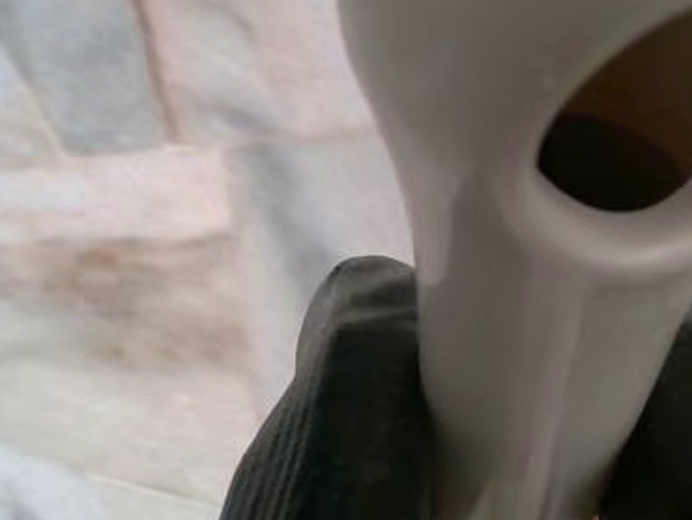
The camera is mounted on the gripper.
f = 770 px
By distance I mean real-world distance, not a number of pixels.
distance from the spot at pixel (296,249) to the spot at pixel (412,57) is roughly 60.0 cm
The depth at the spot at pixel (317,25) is 63.7 cm.
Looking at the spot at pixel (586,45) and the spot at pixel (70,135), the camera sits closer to the spot at pixel (586,45).
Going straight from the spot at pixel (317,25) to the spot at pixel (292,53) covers 3.1 cm.
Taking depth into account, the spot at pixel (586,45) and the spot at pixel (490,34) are 0.9 cm apart.
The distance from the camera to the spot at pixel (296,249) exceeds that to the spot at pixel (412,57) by 59.8 cm.
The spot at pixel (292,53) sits 64.5 cm from the camera.
